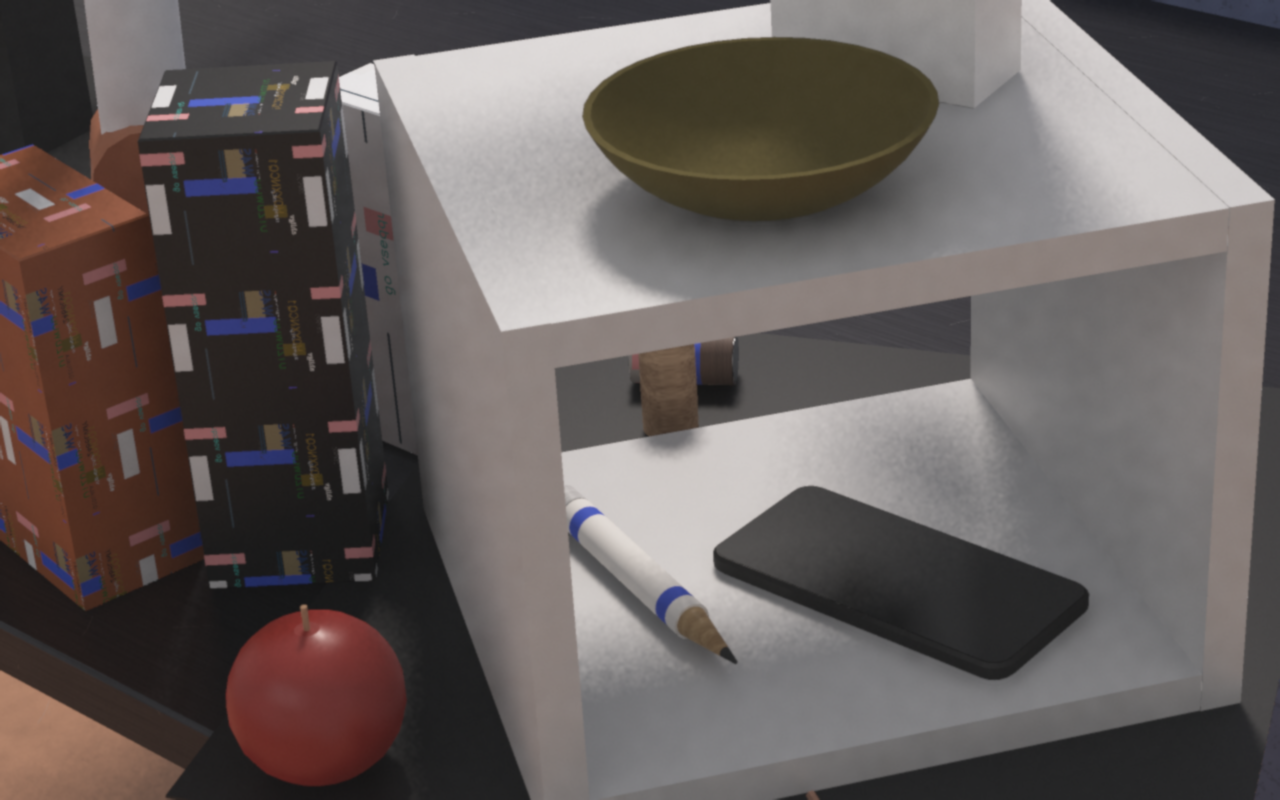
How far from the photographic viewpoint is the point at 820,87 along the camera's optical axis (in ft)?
3.279

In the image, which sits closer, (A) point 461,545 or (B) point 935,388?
(A) point 461,545

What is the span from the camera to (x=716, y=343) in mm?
1268

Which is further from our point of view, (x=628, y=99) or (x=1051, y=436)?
(x=1051, y=436)

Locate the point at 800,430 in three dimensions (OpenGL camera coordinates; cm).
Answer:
(7.2, -1.4, -120.8)

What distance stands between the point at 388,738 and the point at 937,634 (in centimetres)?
21.7

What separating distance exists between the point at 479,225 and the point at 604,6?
80.0 cm

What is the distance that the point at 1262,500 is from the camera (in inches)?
45.94

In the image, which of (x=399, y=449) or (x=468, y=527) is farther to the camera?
(x=399, y=449)

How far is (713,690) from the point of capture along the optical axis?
3.407ft

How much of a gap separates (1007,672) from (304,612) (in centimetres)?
27.0

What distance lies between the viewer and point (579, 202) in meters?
0.965

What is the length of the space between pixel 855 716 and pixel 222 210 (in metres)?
0.319

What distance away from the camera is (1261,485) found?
117.8 cm

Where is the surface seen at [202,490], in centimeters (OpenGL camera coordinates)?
(-18.4, -3.8, -112.7)

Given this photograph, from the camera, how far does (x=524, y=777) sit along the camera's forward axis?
1.020 metres

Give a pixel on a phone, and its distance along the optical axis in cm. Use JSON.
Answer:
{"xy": [903, 581], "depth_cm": 108.2}

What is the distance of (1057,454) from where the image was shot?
114.5 cm
